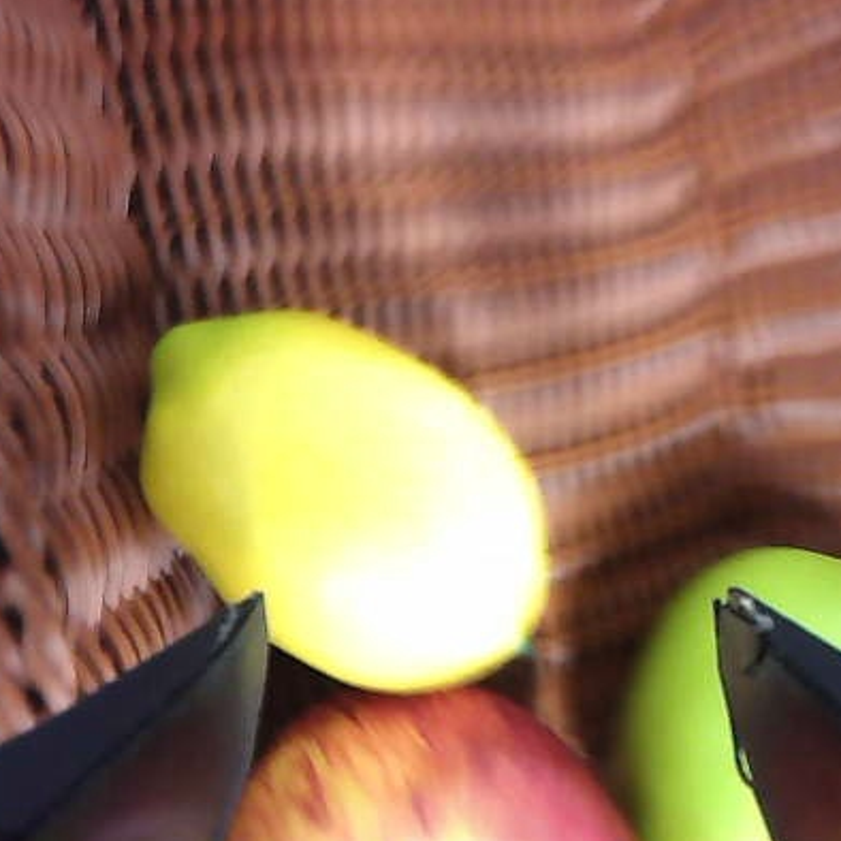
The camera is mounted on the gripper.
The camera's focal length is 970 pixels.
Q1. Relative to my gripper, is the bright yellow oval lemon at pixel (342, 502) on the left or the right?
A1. left

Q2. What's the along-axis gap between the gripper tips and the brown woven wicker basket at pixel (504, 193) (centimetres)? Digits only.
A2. 12.2

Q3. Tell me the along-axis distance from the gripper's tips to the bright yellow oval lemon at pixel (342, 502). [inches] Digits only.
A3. 1.5

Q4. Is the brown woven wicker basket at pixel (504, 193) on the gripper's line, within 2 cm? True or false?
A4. False.

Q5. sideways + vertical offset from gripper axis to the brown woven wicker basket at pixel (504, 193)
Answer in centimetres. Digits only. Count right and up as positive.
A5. (0.1, 4.4)

